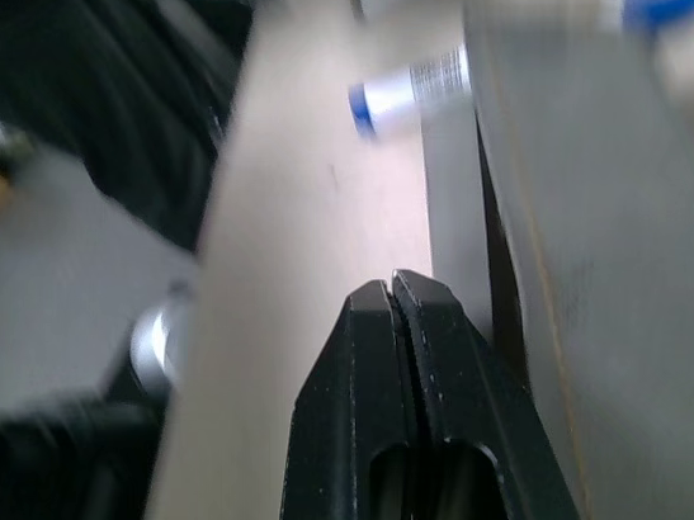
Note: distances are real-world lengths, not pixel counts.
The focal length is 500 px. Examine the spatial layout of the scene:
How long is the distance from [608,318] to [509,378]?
0.185 ft

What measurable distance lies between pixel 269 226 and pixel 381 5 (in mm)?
131

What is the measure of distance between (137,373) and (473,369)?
35.6 centimetres

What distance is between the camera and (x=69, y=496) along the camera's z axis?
0.290 m

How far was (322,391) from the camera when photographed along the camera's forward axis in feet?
0.212

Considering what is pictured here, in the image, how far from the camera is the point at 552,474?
5.7 cm

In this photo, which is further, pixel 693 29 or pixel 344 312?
pixel 693 29

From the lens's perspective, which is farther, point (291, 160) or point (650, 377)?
point (291, 160)

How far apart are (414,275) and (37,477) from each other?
11.86 inches

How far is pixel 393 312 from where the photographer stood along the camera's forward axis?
0.078 m

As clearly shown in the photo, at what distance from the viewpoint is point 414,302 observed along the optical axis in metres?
0.077

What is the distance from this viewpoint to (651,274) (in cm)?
11.4

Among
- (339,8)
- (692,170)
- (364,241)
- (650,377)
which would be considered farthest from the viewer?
(339,8)

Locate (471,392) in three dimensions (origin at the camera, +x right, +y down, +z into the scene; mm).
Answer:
(15, 17, 62)

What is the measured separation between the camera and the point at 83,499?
0.293 meters

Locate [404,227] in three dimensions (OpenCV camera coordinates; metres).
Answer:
(0.019, -0.011, 0.172)

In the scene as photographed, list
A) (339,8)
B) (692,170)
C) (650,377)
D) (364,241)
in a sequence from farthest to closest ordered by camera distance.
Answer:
1. (339,8)
2. (364,241)
3. (692,170)
4. (650,377)

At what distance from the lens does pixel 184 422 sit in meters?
0.181

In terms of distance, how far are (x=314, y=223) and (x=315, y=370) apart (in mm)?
134

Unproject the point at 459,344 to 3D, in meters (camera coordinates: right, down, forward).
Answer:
(0.015, 0.012, 0.068)

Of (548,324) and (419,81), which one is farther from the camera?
(419,81)

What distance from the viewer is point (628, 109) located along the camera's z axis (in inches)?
5.56
